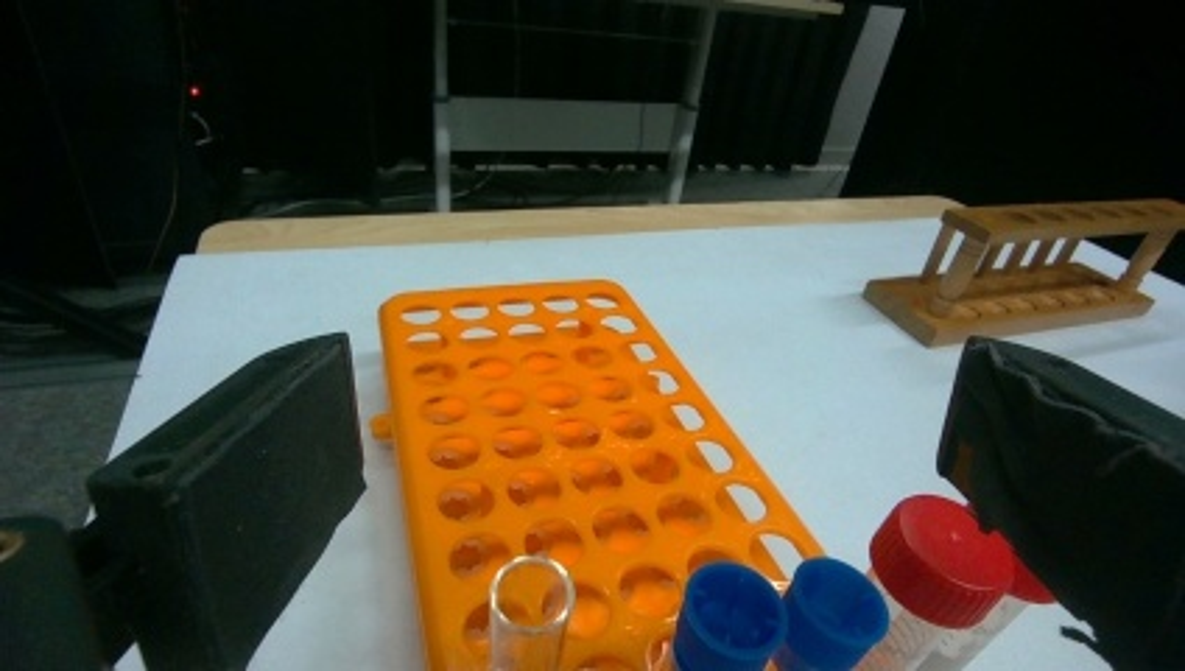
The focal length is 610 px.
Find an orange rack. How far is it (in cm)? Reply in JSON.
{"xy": [577, 462], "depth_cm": 21.4}
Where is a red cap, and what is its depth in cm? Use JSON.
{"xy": [940, 563], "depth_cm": 10.1}
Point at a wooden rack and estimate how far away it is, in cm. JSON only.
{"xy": [1010, 286], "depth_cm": 46.4}
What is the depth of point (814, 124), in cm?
261.7
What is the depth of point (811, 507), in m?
0.275
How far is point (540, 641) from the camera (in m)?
0.104
